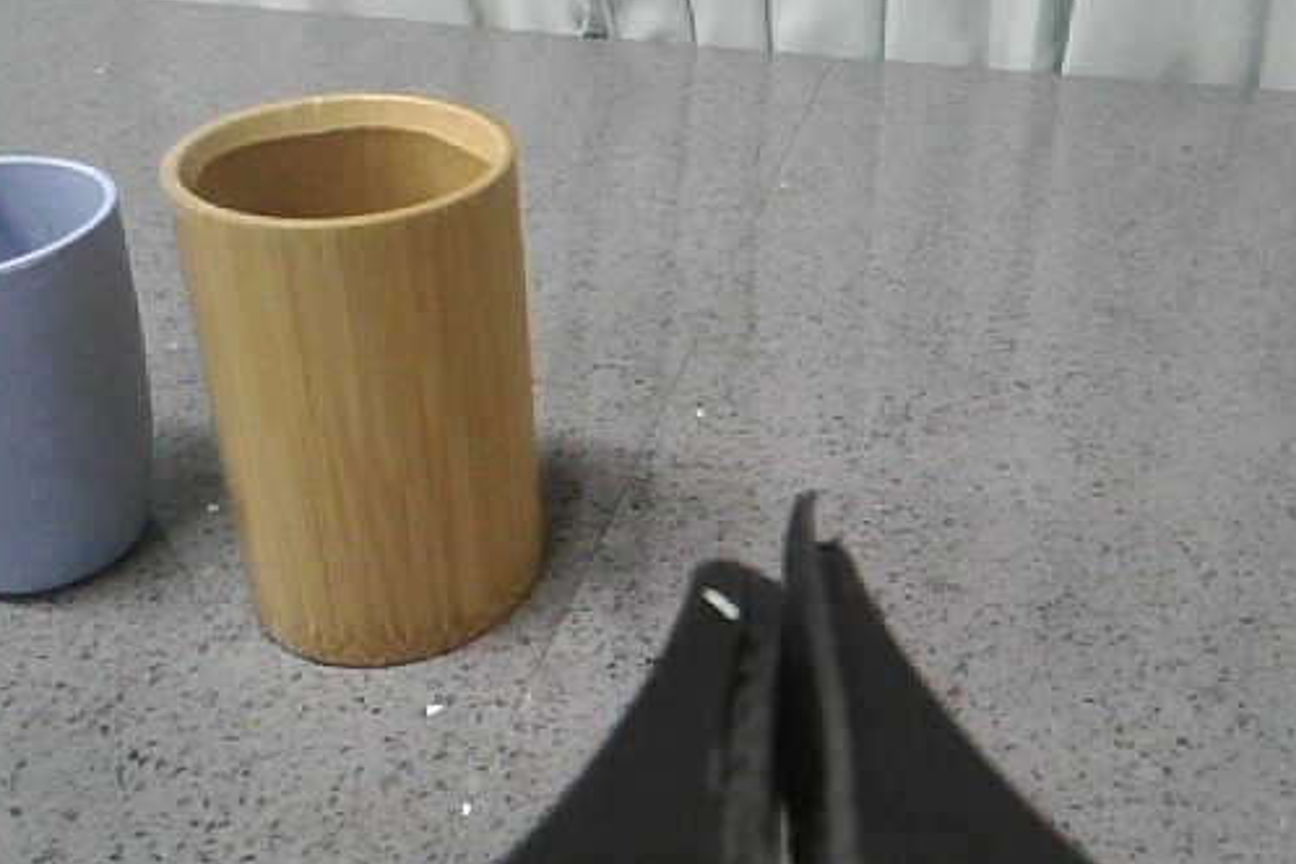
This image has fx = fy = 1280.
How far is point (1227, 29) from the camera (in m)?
0.747
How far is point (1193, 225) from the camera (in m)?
0.588
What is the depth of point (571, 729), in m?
0.321
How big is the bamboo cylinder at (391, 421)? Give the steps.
Physical size ≈ 15.1 cm
Edge pixels: (327, 96), (438, 652)
Size in pixels = sqrt((438 - 327)^2 + (652 - 96)^2) = 567 px
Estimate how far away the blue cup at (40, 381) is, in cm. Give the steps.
Physical size ≈ 12.0 cm
Edge pixels: (40, 160), (40, 589)
Size in pixels = 589 - 160 = 429 px
Distance = focal length * physical size / size in pixels = 1280 * 12.0 / 429 = 35.8 cm
